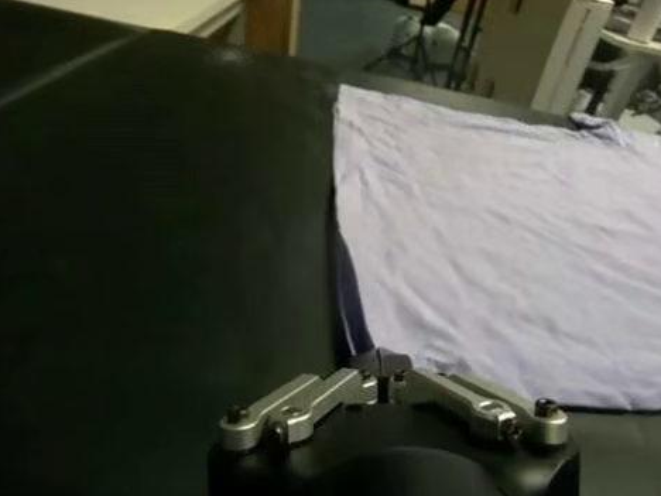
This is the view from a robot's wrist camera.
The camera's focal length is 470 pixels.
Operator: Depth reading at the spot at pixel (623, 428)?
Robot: around 23.9 cm
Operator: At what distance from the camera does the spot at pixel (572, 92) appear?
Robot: around 125.6 cm
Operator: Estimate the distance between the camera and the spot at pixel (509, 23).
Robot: around 151.9 cm
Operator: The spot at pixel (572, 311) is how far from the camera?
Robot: around 30.2 cm
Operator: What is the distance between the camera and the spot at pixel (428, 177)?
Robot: around 41.7 cm
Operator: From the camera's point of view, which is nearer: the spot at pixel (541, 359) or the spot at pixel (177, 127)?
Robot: the spot at pixel (541, 359)
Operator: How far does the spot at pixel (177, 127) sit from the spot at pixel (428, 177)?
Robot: around 22.7 cm
